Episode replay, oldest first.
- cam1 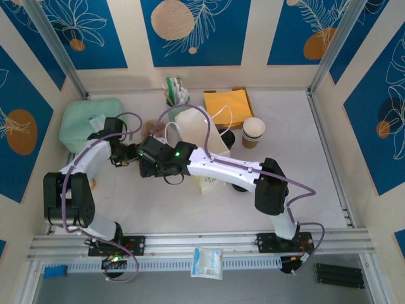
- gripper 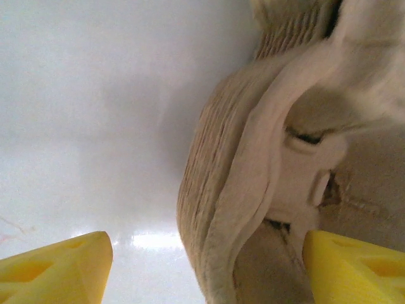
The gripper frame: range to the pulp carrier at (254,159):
3.1 inches
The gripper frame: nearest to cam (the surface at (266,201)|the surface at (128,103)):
The surface at (266,201)
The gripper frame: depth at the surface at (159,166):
5.8 inches
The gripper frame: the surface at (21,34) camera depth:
4.6 inches
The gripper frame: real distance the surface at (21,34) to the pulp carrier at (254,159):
4.9 inches
